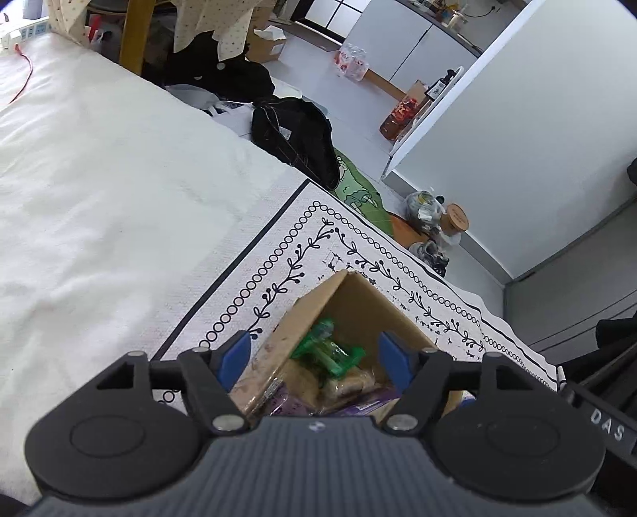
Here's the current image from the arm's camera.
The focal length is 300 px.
Of pixel <534, 311> and pixel <250, 42>, the more remote from the camera is pixel <250, 42>.
Straight-line distance, pixel <329, 84> to pixel <456, 158>: 100.8 centimeters.
The nearer to the camera, of pixel <413, 139> and pixel <385, 273>, is pixel <385, 273>.
The depth of pixel <456, 158> is 108.3 centimeters.
From where the picture was taken, pixel <334, 396> is about 22.7 centimeters away.
The Euclidean distance from pixel <250, 42> to pixel <385, 273> measures 157.4 centimeters.
Between pixel <534, 311> and pixel <413, 139>, the distance is 96.4 centimeters.
The scene depth at pixel <329, 84> is 161.3 centimeters.
